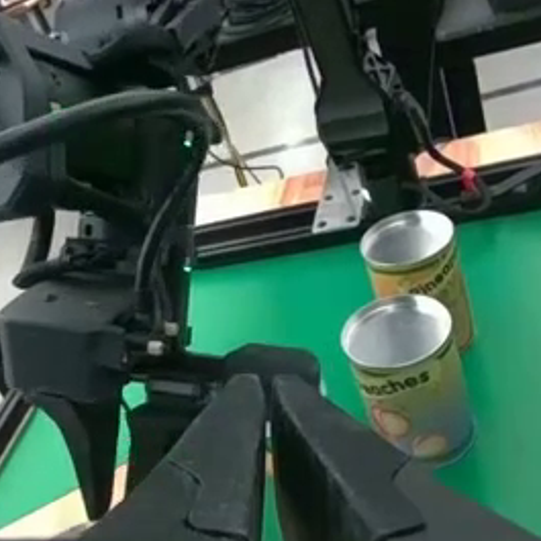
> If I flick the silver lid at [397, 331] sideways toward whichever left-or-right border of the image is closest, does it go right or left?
right
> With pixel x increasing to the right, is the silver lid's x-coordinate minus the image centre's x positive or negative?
positive
